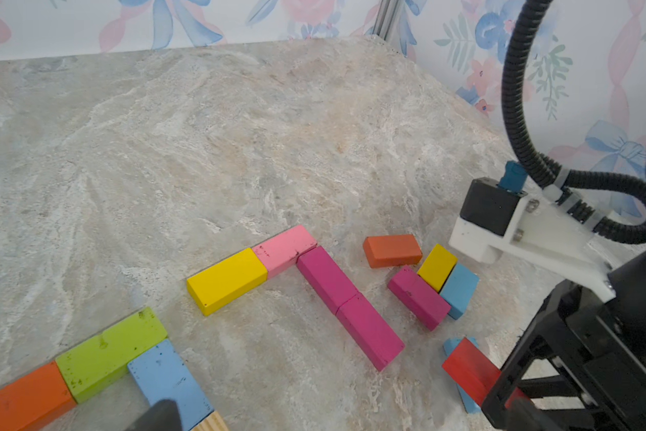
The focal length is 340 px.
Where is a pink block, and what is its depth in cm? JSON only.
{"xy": [284, 248], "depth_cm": 32.0}
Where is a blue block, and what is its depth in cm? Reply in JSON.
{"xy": [168, 377], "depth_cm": 22.7}
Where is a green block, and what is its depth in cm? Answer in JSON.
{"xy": [111, 355], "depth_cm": 22.6}
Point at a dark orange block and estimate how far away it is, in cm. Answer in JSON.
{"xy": [393, 248], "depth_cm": 35.7}
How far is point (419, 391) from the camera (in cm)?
28.2
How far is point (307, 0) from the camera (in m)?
0.638
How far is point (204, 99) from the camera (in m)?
0.450
